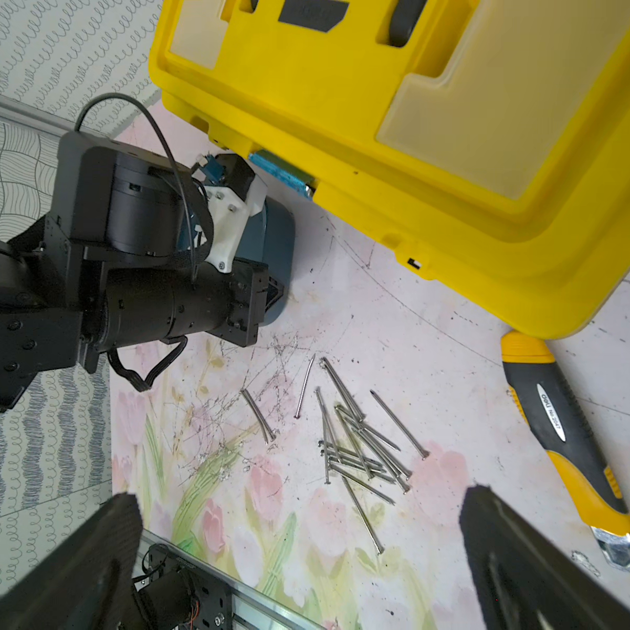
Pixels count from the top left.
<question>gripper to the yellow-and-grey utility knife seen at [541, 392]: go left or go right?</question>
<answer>To line up with the yellow-and-grey utility knife seen at [541, 392], the gripper must shift right.</answer>
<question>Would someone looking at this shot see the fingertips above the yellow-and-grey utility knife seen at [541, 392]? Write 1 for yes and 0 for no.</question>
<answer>0.</answer>
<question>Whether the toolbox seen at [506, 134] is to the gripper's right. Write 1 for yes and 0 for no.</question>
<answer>1</answer>
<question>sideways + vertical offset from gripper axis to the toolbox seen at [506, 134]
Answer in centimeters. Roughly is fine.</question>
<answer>In the end effector's frame, pointing the fingers straight at the toolbox seen at [506, 134] calls for a shift of 8 cm right and 8 cm up.</answer>
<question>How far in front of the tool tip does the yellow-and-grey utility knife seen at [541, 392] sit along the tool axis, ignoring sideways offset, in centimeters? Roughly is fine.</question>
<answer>The forward offset of the yellow-and-grey utility knife seen at [541, 392] from the gripper's fingertips along the approach axis is 14 cm.</answer>
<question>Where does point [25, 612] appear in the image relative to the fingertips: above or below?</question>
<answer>In the image, point [25, 612] is below the fingertips.</answer>
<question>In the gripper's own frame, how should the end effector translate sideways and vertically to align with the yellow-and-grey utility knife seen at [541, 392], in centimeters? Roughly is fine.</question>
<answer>The in-plane displacement from the gripper axis to the yellow-and-grey utility knife seen at [541, 392] amounts to 17 cm right and 7 cm down.</answer>
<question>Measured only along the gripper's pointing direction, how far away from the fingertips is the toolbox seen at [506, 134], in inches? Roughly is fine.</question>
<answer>The forward distance from the fingertips along the gripper's pointing direction to the toolbox seen at [506, 134] is 3 in.</answer>
